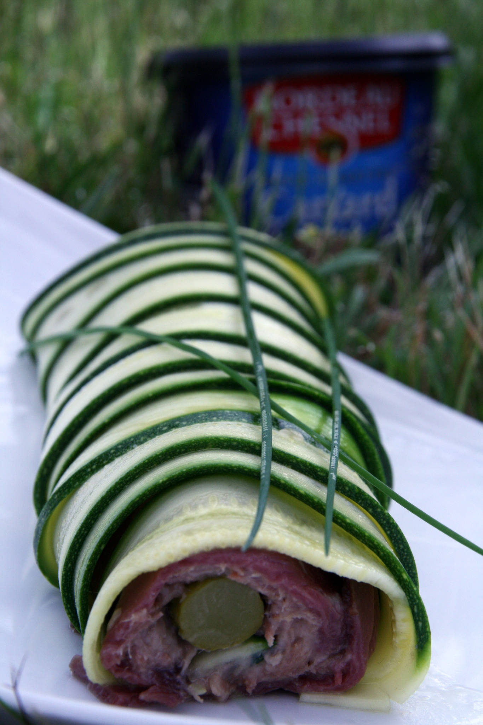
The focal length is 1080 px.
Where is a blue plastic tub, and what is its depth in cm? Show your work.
Pixel: (310, 124)
Edge pixels: (175, 113), (429, 132)
Span in pixels = sqrt((429 - 175)^2 + (132 - 113)^2) = 255 px
Real span ≈ 10.1 cm
Distance = focal length * real span / span in pixels = 1080 * 10.1 / 255 = 42.8 cm
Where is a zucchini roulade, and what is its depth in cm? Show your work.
Pixel: (203, 488)
Edge pixels: (120, 241), (305, 698)
Span in pixels = sqrt((305 - 120)^2 + (698 - 241)^2) = 493 px
Real span ≈ 9.0 cm
Distance = focal length * real span / span in pixels = 1080 * 9.0 / 493 = 19.7 cm
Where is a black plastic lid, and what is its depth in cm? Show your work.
Pixel: (308, 58)
Edge pixels: (149, 67), (451, 50)
Span in pixels = sqrt((451 - 149)^2 + (67 - 50)^2) = 302 px
Real span ≈ 11.6 cm
Distance = focal length * real span / span in pixels = 1080 * 11.6 / 302 = 41.5 cm
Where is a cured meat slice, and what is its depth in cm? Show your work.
Pixel: (290, 628)
Edge pixels: (71, 663), (377, 615)
Span in pixels = sqrt((377 - 71)^2 + (663 - 615)^2) = 310 px
Real span ≈ 5.5 cm
Distance = focal length * real span / span in pixels = 1080 * 5.5 / 310 = 19.2 cm
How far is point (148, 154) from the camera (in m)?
0.47
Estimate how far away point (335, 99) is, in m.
0.42
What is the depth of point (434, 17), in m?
0.59
